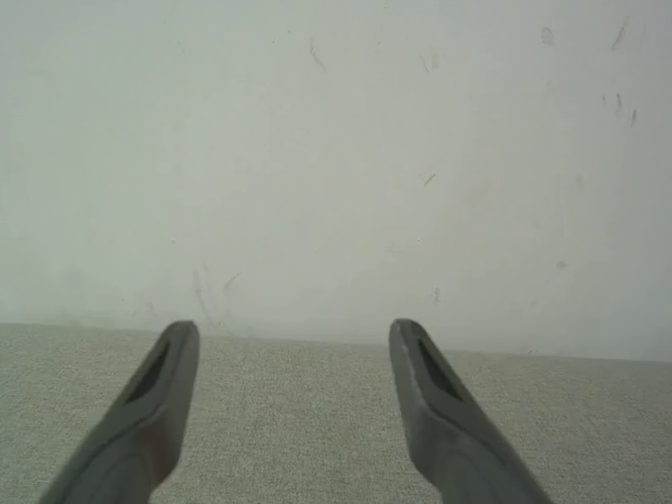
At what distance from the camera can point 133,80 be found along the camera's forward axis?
0.45m

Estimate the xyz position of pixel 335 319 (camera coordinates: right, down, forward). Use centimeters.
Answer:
(-0.2, 7.9, 56.1)

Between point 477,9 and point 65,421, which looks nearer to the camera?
point 65,421

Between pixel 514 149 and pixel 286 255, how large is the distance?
0.828ft

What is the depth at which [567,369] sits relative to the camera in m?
0.40

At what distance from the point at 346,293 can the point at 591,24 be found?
342mm

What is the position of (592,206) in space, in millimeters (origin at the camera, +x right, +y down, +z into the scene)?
(257, -45, 505)

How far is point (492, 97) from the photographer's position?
0.46m

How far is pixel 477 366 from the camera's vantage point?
15.56 inches

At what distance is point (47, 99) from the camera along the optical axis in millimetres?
461

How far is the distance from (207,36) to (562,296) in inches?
17.71

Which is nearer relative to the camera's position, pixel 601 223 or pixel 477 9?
pixel 477 9

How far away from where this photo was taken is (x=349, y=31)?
43.7cm

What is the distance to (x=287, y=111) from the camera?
1.527 ft

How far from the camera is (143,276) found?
540mm

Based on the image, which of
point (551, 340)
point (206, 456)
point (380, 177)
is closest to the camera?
point (206, 456)

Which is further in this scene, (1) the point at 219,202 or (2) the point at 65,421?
(1) the point at 219,202

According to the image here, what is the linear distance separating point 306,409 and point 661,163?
0.42 m

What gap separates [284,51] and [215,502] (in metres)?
0.37

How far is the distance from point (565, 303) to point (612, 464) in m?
0.28

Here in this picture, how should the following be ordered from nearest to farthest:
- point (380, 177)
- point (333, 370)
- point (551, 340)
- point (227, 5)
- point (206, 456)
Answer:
point (206, 456) → point (333, 370) → point (227, 5) → point (380, 177) → point (551, 340)

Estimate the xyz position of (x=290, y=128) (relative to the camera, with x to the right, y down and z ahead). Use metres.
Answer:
(-0.045, -0.118, 0.472)

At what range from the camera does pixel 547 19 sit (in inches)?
17.07
